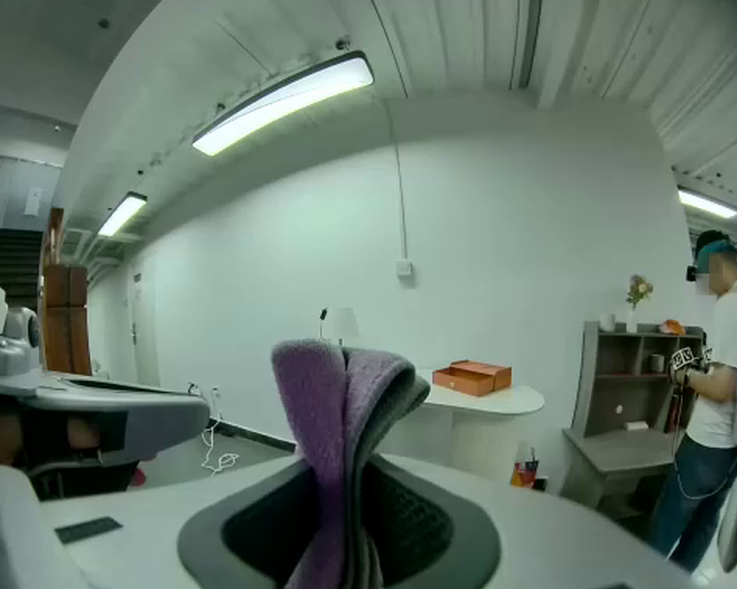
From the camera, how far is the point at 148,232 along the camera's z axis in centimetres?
259.0

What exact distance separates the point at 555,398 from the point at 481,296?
694 millimetres

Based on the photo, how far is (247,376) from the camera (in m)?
1.700

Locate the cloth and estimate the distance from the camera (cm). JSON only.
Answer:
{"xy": [335, 434], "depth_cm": 8.1}

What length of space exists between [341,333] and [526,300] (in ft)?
3.239

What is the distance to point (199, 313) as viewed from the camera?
6.471 ft

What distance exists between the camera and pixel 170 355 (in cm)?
216.8

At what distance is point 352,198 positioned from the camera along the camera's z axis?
151.0cm

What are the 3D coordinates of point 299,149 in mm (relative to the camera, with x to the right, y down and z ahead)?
(-510, -1156, 1703)

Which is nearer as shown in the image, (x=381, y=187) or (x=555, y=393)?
(x=555, y=393)

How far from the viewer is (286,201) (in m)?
1.689

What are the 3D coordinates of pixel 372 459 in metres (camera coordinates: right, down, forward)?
(0.003, 0.069, 0.084)

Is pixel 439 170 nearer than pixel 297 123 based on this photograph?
Yes

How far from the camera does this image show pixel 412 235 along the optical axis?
4.473ft

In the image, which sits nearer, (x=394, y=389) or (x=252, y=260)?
(x=394, y=389)

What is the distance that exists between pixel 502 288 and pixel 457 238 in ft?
1.171

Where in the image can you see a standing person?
[717, 387]

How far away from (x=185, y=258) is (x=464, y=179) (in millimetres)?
2645

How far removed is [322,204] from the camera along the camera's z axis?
158.1 cm
